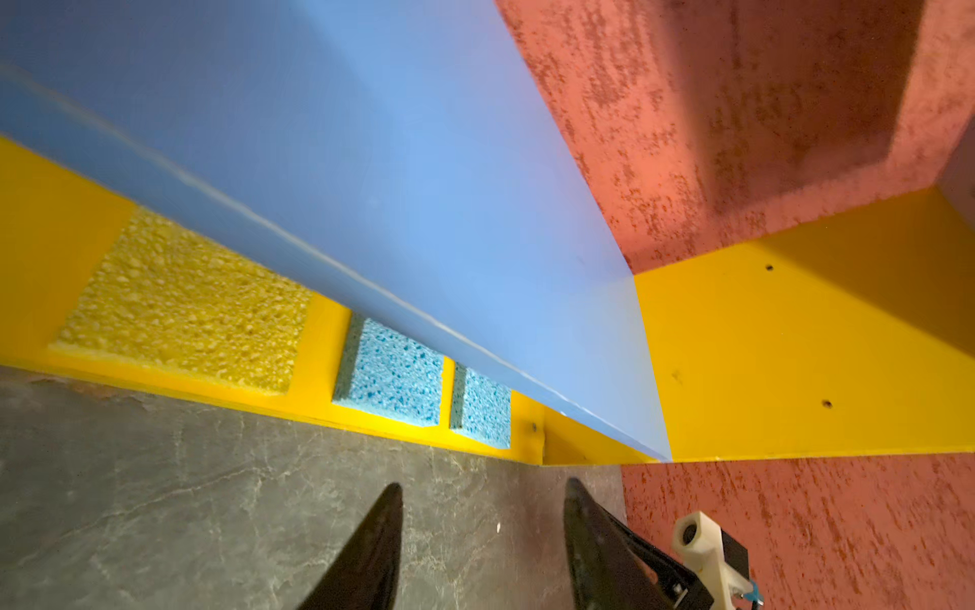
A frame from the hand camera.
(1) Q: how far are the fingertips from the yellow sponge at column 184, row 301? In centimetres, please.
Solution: 13.9
